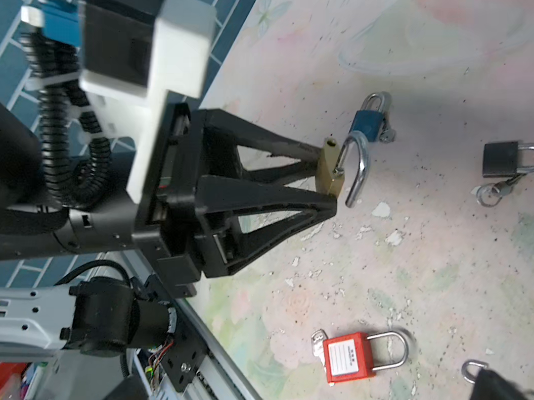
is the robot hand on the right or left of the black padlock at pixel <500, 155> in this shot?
Left.
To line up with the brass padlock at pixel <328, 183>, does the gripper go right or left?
Right.
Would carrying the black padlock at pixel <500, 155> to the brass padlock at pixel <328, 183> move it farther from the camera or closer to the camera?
Closer.
